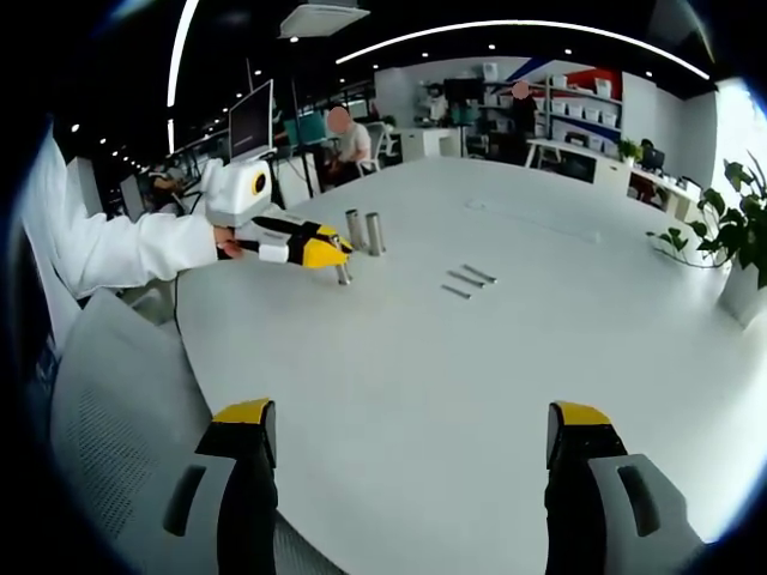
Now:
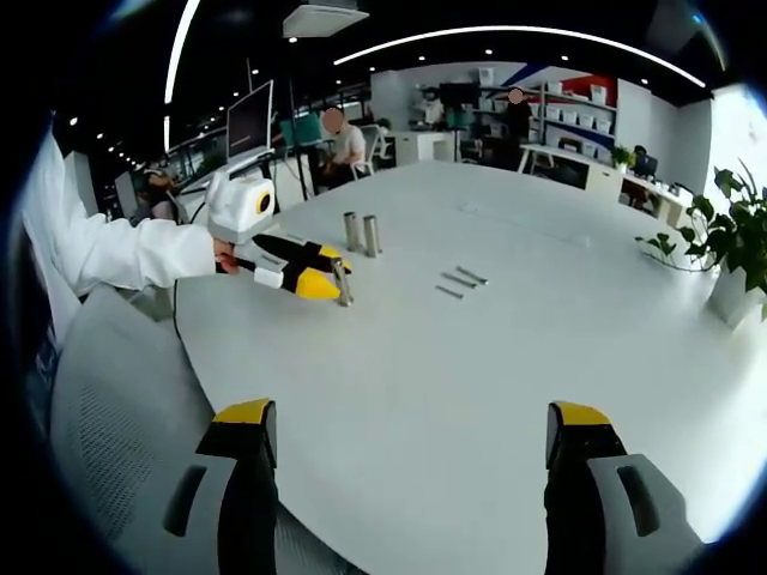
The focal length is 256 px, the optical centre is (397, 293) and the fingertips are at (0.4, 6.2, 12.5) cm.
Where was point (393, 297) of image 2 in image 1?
[397, 297]
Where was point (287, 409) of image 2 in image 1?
[285, 408]
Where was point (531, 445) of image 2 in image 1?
[534, 445]
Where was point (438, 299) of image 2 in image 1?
[444, 299]
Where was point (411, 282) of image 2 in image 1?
[416, 280]
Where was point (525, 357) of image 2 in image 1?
[534, 360]
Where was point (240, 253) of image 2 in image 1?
[241, 234]
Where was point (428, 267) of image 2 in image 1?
[434, 265]
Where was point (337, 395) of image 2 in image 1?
[338, 398]
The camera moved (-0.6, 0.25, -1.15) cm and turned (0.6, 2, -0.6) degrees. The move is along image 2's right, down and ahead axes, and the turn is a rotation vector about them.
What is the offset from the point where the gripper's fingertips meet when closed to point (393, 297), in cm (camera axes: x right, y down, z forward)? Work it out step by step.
Match in image 1: (397, 297)
Lens distortion: small
With the camera's turn undone = (397, 297) rotated by (-0.6, -2, 0.6) degrees = (388, 300)
Shift in x = 388 - 393 = -5 px, too small to triangulate
Estimated depth ~ 31.6 cm
Right of the camera = (x - centre x) * depth / focal length = (393 - 397) * 31.6 / 256 = -0.5 cm
Down from the camera = (y - centre y) * depth / focal length = (297 - 293) * 31.6 / 256 = 0.5 cm
From the fingertips = (right, down, depth) - fingertips = (-0.5, 0.5, 31.6) - (0.4, 6.2, 12.5) = (-0.9, -5.7, 19.1) cm
Would closing now pinch that exact spot? no
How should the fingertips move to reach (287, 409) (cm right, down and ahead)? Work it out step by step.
Match in image 1: (285, 408)
Lens distortion: large, but it has little effect on this depth
With the camera's turn undone = (285, 408) rotated by (-0.6, -2, 0.6) degrees = (272, 412)
Shift in x = 272 - 287 = -15 px
Pixels from centre = 272 - 397 = -125 px
Depth = (focal length * move right - pixels from centre * move ahead) / shift = (256 * (-0.6) - (-125) * (-1.15)) / (-15) = (-153.6 - 143.75) / (-15) = -297.35 / (-15) = 19.8 cm
Right of the camera ~ -10.0 cm
Down from the camera ~ 10.4 cm
From the fingertips = (right, down, depth) - fingertips = (-10.0, 10.4, 19.8) - (0.4, 6.2, 12.5) = (-10.4, 4.2, 7.3) cm
Would closing now pinch that exact spot? no
